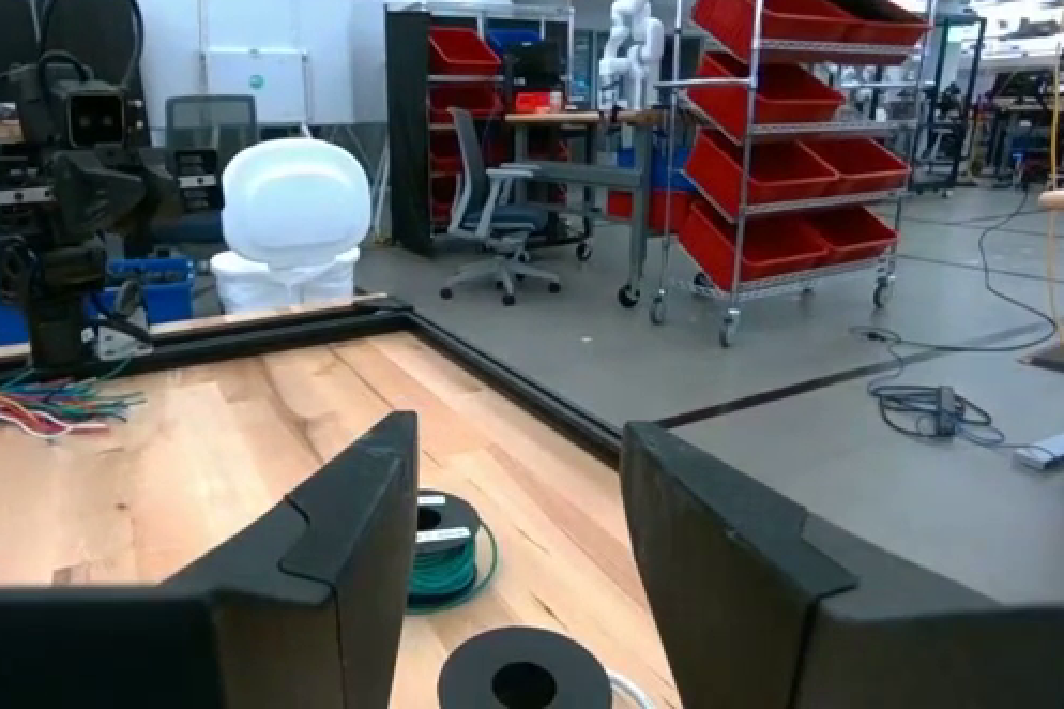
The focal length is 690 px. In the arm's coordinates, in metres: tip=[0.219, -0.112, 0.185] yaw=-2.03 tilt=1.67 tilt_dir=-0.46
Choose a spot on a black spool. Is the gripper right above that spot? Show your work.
Black spool: pixel (521, 667)
Going straight down, the gripper lands: below the image
Error right in the image ≈ 0.010 m
Error up in the image ≈ 0.138 m
Image right, in the arm's axes = (cos(yaw), sin(yaw)) = (cos(-2.03), sin(-2.03)) = (-0.443, -0.896)
Image up, in the arm's axes = (-sin(yaw), cos(yaw)) = (0.896, -0.443)
Move = error right × image right + error up × image up = 0.010 × (-0.443, -0.896) + 0.138 × (0.896, -0.443) = (0.119, -0.070) m
New position = tip + move = (0.219, -0.112) + (0.119, -0.070) = (0.338, -0.182) m
Length of the move = √(0.119² + (-0.070)²) = 0.138 m
Lined up (within 0.02 m)? 0.138 ≥ 0.02, so no
